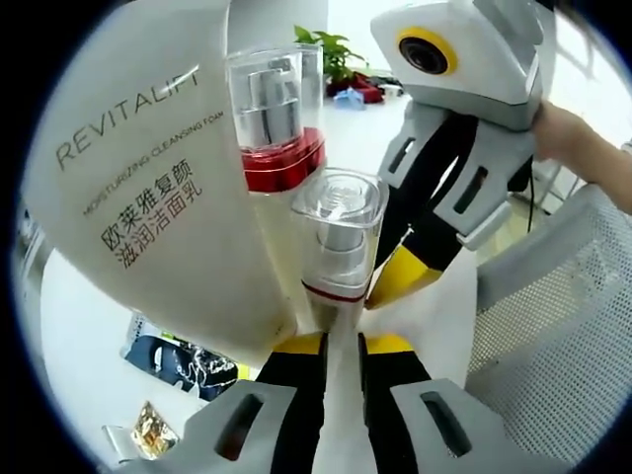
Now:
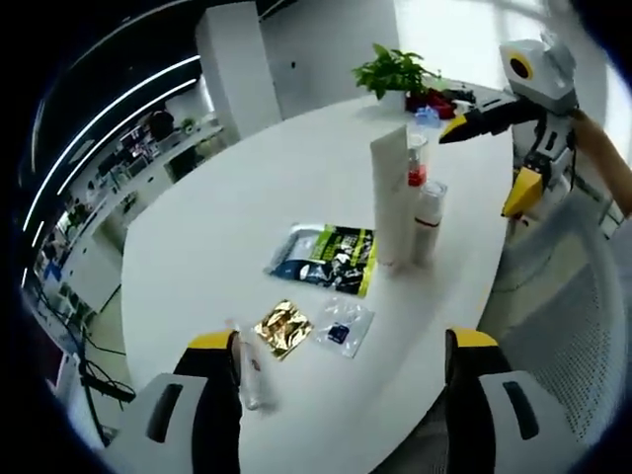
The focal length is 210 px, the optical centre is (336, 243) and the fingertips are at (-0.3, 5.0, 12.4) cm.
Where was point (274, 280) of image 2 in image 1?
[131, 370]
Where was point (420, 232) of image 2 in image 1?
[321, 303]
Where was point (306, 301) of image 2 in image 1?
[169, 409]
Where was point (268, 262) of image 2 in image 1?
[123, 339]
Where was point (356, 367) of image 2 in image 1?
out of view
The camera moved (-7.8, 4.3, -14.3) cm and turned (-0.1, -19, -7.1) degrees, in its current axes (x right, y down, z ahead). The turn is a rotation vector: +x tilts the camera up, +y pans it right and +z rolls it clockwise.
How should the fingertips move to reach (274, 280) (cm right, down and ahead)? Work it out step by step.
In image 1: (131, 370)
Lens distortion: too large to triangulate
Estimated depth: about 30.2 cm
Right of the camera: about -9.3 cm
Down from the camera: about 5.6 cm
Offset = (right, down, depth) - fingertips = (-9.3, 5.6, 30.2) - (-0.3, 5.0, 12.4) = (-9.0, 0.6, 17.8) cm
Would closing now pinch that exact spot? no
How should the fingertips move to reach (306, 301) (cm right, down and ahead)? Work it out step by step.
In image 1: (169, 409)
Lens distortion: too large to triangulate
Estimated depth: about 27.1 cm
Right of the camera: about -4.0 cm
Down from the camera: about 7.8 cm
Offset = (right, down, depth) - fingertips = (-4.0, 7.8, 27.1) - (-0.3, 5.0, 12.4) = (-3.7, 2.8, 14.7) cm
Would closing now pinch that exact spot? no
